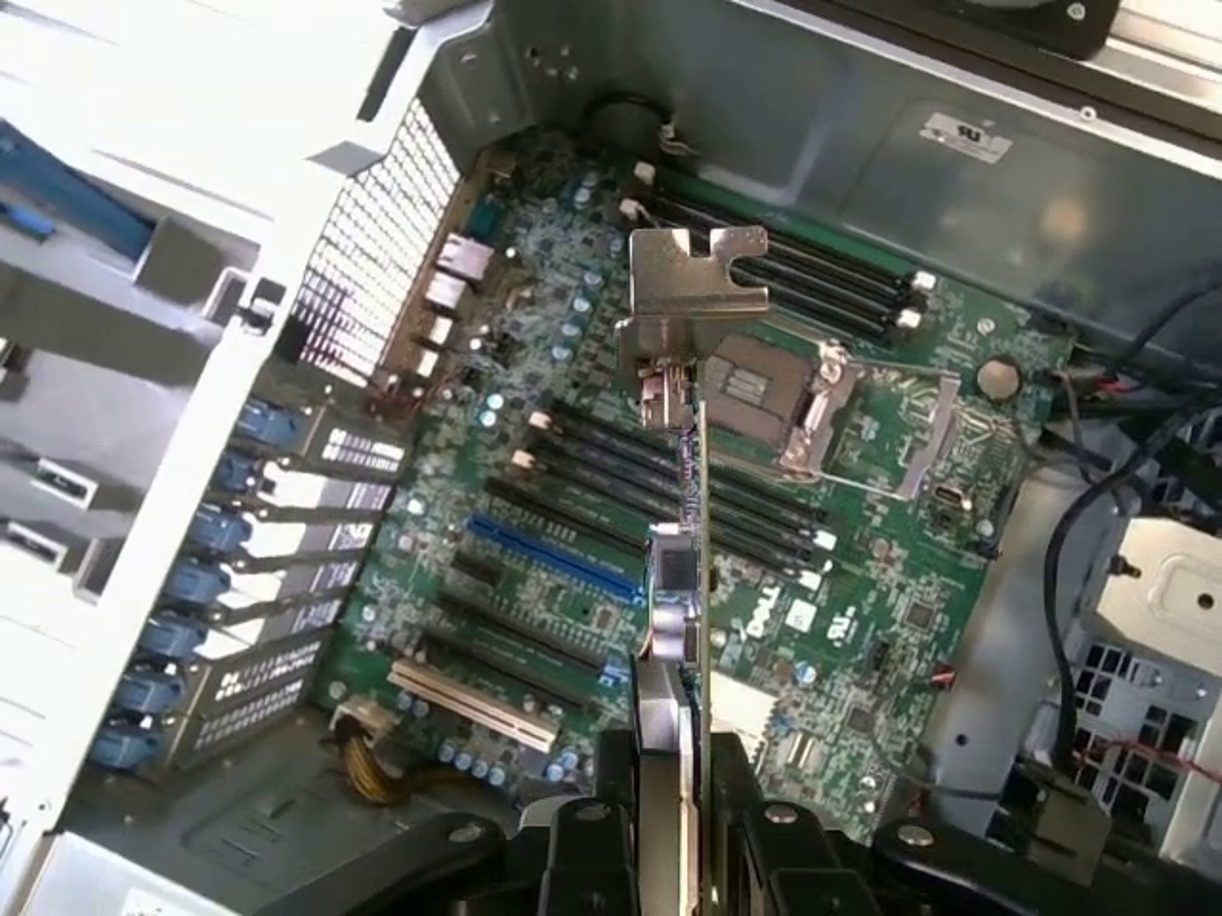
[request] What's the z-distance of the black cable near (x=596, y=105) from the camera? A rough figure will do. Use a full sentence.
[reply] The depth of the black cable near (x=596, y=105) is 0.35 m.
